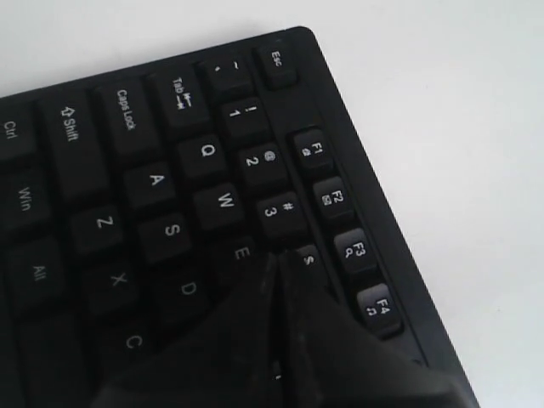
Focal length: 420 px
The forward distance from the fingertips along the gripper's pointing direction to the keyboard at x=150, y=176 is 0.03 m.
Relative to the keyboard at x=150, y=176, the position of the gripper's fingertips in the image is lower.
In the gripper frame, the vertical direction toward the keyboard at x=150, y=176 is up.
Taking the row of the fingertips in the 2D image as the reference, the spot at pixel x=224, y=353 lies below it.
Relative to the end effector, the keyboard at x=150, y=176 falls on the left.
